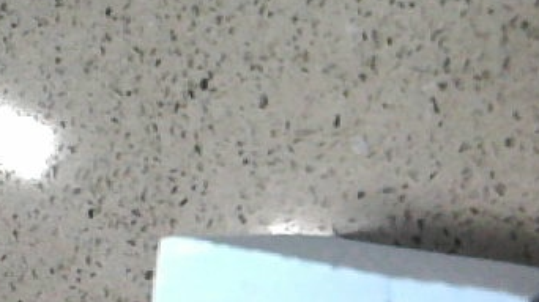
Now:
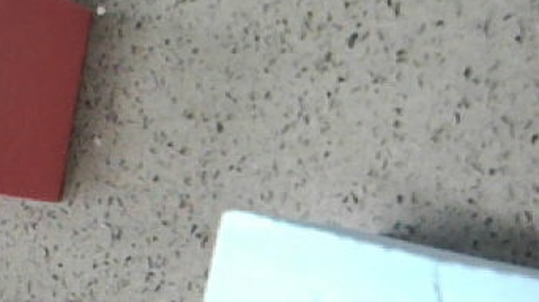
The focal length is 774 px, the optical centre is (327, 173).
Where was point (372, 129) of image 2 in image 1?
[38, 66]
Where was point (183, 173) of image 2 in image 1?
out of view
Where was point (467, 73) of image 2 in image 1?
[106, 11]
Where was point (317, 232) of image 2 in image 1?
moved
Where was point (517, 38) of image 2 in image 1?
out of view
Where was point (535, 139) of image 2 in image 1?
[155, 62]
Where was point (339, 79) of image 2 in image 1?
[11, 25]
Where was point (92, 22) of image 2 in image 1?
out of view
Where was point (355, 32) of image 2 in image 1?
out of view
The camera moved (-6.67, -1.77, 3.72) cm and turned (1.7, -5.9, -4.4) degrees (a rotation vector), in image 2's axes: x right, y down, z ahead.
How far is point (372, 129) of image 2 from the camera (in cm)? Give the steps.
Match in image 1: (38, 66)
Lens distortion: small
Corrected for the turn = (38, 66) rotated by (-1.7, 5.9, 4.4) degrees = (134, 74)
Shift in x = 134 − 372 = -238 px
Pixels from centre = 134 − 327 = -193 px
Depth = (focal length × move right − pixels from centre × move ahead) ÷ shift = (774 × (-6.67) − (-193) × 3.72) ÷ (-238) = (-5162.58 − (-717.96)) ÷ (-238) = -4444.62 ÷ (-238) = 18.7 cm
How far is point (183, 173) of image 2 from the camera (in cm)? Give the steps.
Match in image 1: out of view, so can't triangulate
Depth ≈ 21.4 cm
